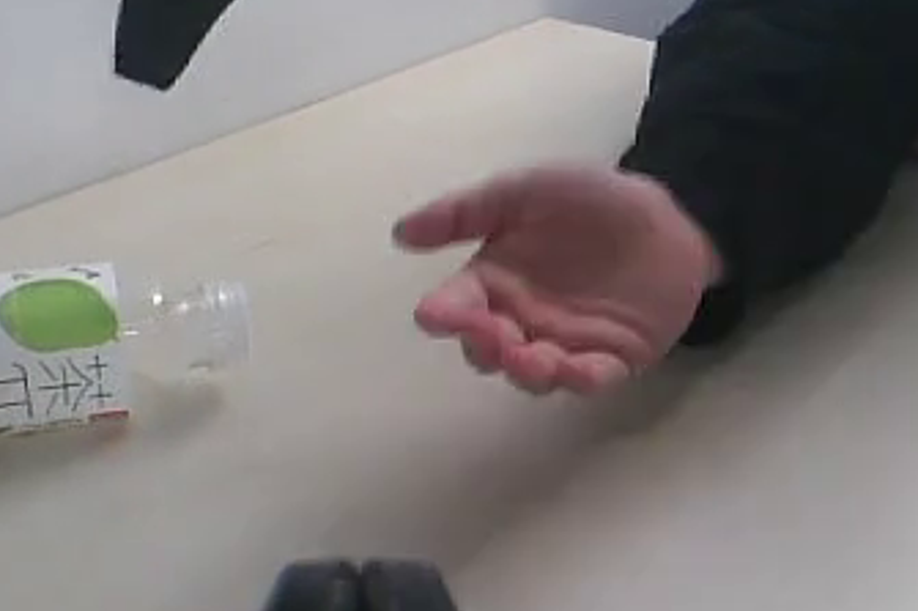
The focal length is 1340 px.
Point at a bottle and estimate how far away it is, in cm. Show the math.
Location: (36, 349)
Edges: (21, 271), (43, 428)
Size in pixels = √((43 - 21)² + (428 - 271)²) = 159 px
Actual size ≈ 6.8 cm
Distance from the camera = focal length · actual size / size in pixels = 1340 · 6.8 / 159 = 57.3 cm
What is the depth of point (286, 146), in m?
0.888
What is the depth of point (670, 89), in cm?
66.6
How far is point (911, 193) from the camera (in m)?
0.790
